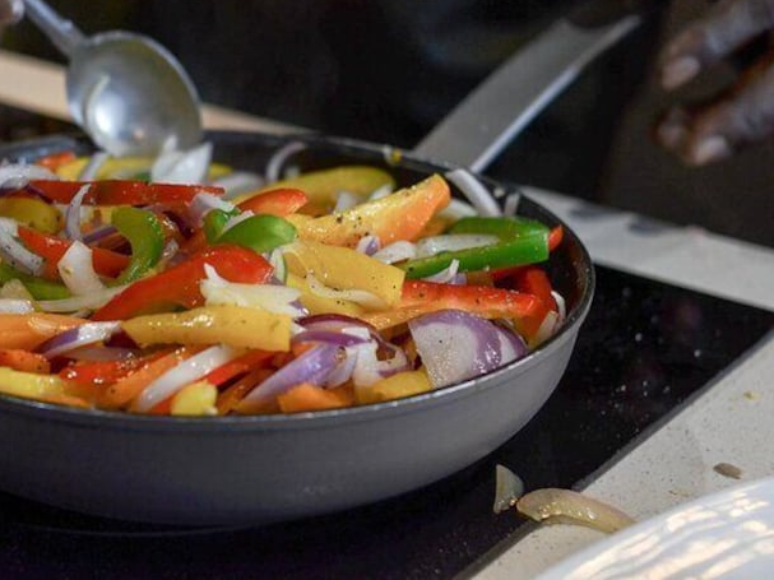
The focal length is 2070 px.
the red bell pepper slice at (x=120, y=190) range from camera: 33.9 inches
the yellow bell pepper slice at (x=213, y=328) depth (from camera): 28.9 inches
point (x=202, y=333) z-depth: 29.0 inches
the frying pan range from camera: 27.5 inches
distance camera to the sliced onion at (x=571, y=510): 30.1 inches
closest to lens, the green bell pepper slice at (x=489, y=256) or point (x=335, y=165): the green bell pepper slice at (x=489, y=256)
